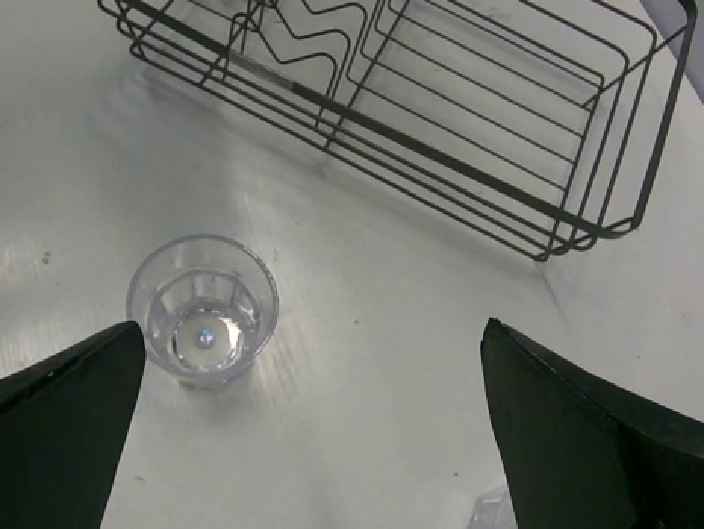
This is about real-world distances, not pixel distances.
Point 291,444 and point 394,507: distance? around 8.0 cm
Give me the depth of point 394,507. around 39.9 cm
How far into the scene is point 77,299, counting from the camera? around 40.2 cm
